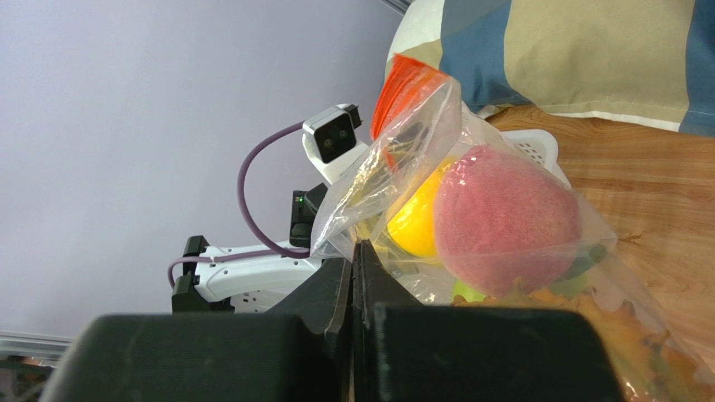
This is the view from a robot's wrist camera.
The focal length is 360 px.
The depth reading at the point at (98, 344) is 0.03 metres.
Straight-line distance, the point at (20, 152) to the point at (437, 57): 0.79 metres.
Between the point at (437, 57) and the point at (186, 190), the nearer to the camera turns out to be the point at (437, 57).
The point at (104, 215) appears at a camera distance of 0.74 metres.
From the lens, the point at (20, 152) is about 0.67 metres away.
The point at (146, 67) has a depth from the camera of 0.74 metres.
